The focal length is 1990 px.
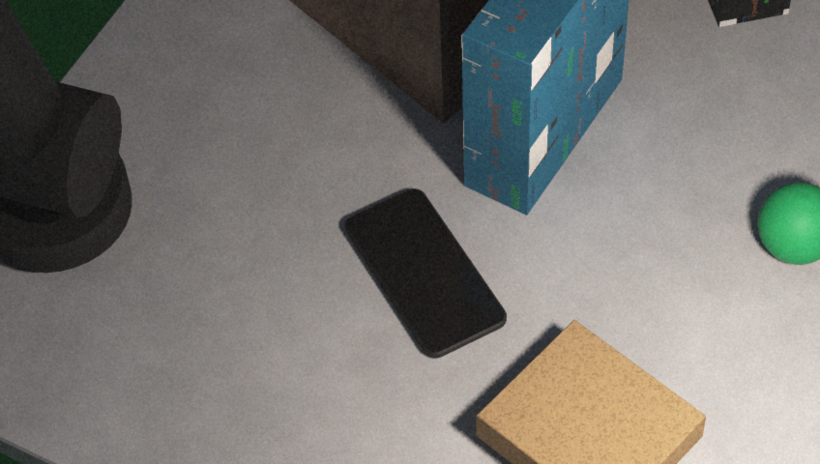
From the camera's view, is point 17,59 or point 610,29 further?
point 610,29

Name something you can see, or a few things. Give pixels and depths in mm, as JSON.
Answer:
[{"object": "box", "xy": [588, 409], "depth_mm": 1520}]

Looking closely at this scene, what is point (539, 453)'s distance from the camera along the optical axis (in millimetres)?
1499

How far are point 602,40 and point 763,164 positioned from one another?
0.588 ft

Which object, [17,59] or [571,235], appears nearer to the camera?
[17,59]

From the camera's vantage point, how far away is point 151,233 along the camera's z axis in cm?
166.7

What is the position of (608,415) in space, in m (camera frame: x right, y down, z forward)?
(0.151, 0.139, 1.516)

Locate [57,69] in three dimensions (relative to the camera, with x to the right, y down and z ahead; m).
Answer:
(-0.478, -0.221, 2.703)

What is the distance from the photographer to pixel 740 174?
5.521 ft

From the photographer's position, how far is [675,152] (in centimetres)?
169.8

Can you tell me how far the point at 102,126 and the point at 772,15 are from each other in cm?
60.7

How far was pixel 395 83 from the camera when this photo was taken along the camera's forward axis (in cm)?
174.8

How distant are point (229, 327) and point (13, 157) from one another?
0.727ft

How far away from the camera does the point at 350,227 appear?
165.4cm

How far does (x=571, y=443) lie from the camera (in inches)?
59.19

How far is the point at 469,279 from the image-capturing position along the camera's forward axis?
162.1cm

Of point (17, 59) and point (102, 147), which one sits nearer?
point (17, 59)

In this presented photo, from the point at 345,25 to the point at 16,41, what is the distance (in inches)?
15.32
